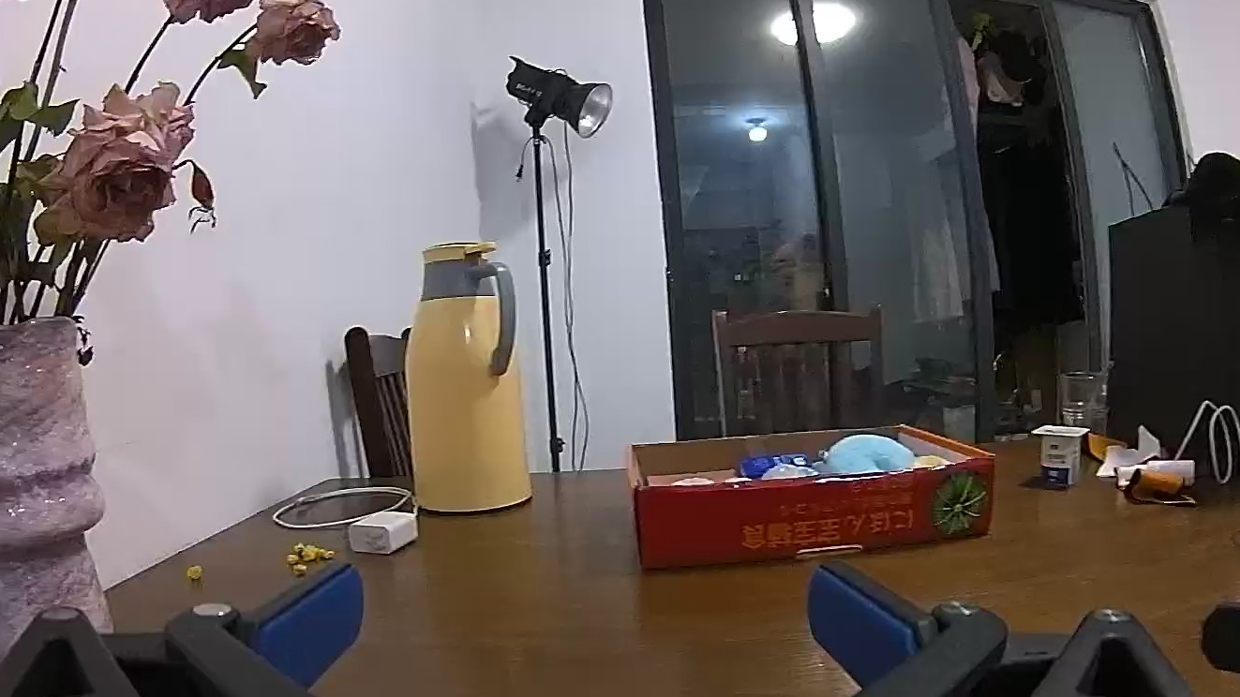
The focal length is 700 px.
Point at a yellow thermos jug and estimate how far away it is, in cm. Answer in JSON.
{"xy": [466, 380], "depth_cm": 77.2}
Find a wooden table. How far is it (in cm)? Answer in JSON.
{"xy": [590, 642], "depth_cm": 43.7}
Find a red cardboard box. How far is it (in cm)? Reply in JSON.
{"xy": [815, 514], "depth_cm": 55.1}
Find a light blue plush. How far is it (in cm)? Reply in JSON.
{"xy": [861, 452], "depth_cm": 60.2}
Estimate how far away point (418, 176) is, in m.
1.609
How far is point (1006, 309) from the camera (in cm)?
285.9
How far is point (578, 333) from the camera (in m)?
2.266
